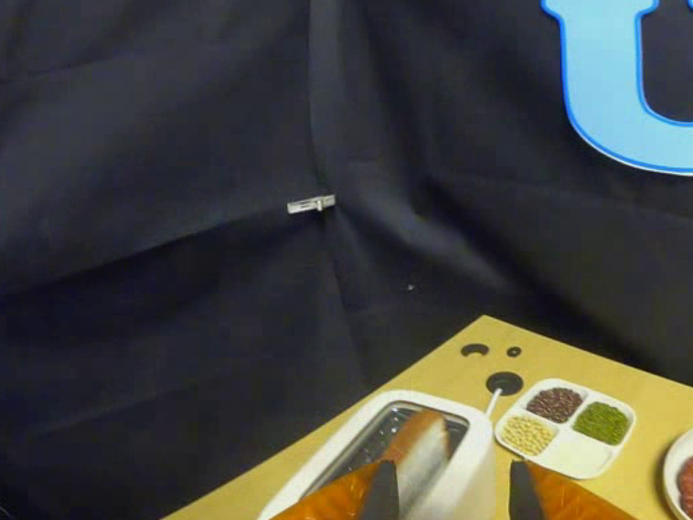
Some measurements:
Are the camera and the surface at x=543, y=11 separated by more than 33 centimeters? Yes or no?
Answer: Yes
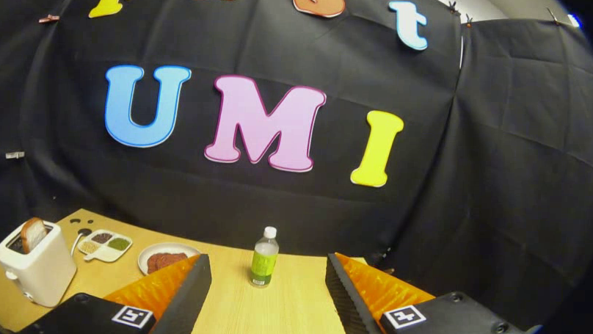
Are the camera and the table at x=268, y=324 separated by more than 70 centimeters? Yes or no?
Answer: No
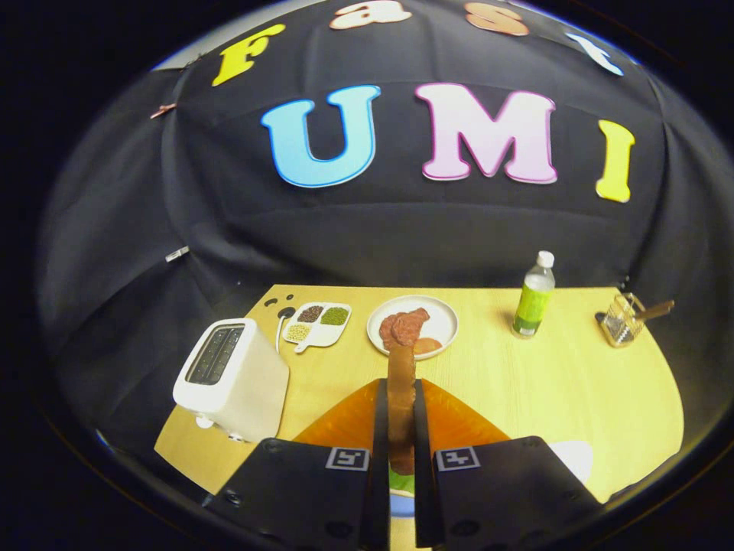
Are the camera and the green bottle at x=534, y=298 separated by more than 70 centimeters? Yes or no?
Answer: No
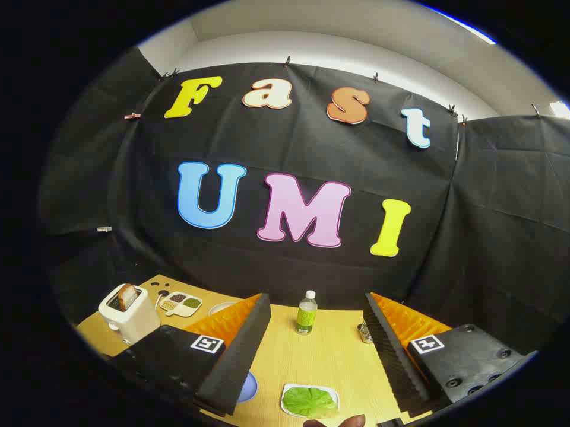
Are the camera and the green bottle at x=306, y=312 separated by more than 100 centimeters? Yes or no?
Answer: No
